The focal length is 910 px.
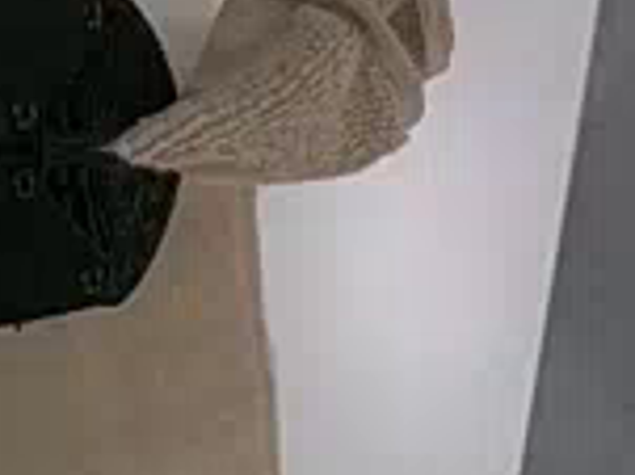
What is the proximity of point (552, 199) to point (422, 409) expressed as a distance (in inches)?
5.80

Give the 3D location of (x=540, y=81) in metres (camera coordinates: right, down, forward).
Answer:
(0.119, -0.083, 0.472)

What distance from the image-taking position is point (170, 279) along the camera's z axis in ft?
1.374

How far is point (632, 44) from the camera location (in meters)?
1.673

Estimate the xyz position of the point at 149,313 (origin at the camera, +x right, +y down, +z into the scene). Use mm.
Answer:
(-71, 32, 422)

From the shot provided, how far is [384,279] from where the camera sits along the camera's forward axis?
0.485m

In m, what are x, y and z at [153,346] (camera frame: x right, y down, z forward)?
(-0.070, 0.047, 0.432)

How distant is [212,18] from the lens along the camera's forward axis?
1.218 ft

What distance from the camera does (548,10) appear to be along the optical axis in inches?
17.73

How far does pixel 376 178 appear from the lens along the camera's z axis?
451mm

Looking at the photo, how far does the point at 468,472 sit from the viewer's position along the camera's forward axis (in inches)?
23.86

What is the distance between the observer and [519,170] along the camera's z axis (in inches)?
19.49

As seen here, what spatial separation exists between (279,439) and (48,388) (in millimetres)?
136

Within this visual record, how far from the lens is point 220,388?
465 mm

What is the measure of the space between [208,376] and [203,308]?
3.8cm

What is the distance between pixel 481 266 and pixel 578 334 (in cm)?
160.0
